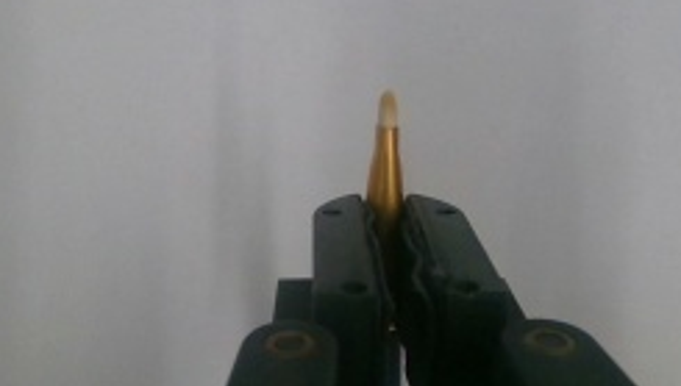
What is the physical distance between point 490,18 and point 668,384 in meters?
0.12

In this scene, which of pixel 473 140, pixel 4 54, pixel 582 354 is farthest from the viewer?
pixel 473 140

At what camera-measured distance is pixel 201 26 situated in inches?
5.83

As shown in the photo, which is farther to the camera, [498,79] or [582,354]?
[498,79]

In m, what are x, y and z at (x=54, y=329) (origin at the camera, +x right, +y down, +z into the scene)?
(-0.068, 0.032, 0.141)

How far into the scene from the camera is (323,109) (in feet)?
0.50

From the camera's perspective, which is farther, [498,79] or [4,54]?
[498,79]

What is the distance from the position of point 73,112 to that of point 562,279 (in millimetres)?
133

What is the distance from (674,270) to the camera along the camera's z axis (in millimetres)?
171

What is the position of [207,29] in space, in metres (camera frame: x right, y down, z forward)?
(-0.033, -0.040, 0.148)

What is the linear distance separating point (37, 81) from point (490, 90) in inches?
4.44

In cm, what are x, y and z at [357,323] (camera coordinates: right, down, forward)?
(0.2, 1.6, 7.5)

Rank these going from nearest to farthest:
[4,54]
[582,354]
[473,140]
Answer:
1. [582,354]
2. [4,54]
3. [473,140]

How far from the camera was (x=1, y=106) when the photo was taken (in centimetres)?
13.9

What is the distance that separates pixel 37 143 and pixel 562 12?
13.9 centimetres

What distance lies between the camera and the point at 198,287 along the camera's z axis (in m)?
0.15

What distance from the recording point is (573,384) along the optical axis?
62 millimetres

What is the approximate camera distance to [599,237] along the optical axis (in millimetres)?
167

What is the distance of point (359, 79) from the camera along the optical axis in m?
0.15

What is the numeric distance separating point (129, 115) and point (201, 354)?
6.1 centimetres

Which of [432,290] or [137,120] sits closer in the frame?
[432,290]

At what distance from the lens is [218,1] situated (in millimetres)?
149

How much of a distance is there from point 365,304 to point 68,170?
0.10 meters
